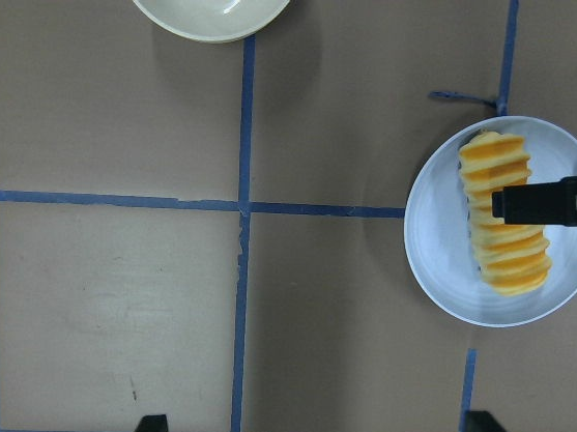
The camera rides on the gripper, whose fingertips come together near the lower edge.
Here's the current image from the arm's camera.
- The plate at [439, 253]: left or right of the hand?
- right
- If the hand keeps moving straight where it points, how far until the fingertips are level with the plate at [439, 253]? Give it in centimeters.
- about 32.4 centimeters
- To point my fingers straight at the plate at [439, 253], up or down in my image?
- up
